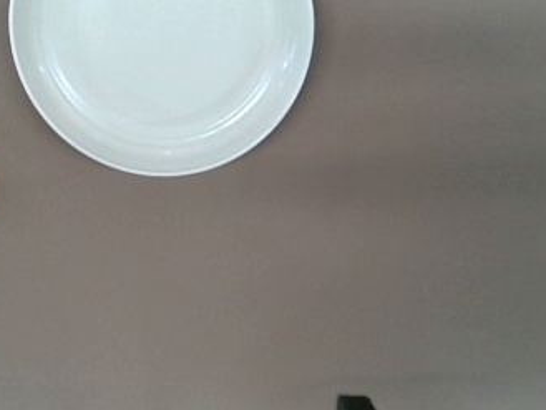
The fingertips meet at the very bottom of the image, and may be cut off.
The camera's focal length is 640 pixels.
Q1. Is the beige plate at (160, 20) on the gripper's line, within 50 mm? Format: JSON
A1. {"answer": false}

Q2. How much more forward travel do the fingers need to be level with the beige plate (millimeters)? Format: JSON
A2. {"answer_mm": 288}

